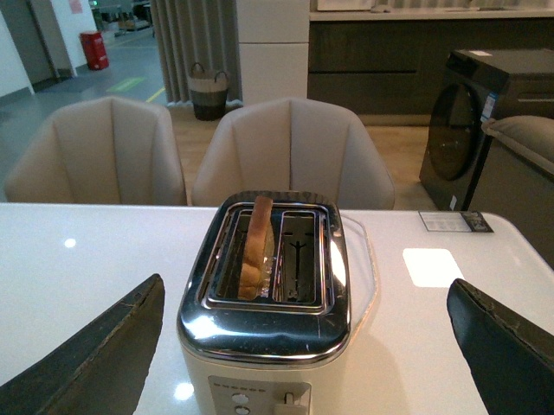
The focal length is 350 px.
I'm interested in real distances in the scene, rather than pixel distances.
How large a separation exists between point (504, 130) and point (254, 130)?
1.202 meters

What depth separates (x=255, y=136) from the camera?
35.69 inches

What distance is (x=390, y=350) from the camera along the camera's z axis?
0.481m

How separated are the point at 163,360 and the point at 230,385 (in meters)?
0.224

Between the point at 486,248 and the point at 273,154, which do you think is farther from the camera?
the point at 273,154

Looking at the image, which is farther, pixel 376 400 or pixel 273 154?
pixel 273 154

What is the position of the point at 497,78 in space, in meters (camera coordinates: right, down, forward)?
(1.018, -0.617, 1.578)

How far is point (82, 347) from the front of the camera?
2.74 inches

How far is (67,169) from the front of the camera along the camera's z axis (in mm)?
963

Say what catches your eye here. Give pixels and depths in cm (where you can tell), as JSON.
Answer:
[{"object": "small label card", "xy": [454, 222], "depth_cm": 73.6}, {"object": "red bin", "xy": [93, 49]}]

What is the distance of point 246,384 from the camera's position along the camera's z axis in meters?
0.280

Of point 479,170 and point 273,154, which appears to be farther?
point 479,170

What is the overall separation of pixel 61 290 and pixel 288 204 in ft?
1.429

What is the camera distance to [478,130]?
1.696m

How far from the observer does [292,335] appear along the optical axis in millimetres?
275

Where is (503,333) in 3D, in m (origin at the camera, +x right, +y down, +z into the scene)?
(0.052, 0.028, 0.078)

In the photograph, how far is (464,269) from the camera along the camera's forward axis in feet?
2.035

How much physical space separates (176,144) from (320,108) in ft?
1.300
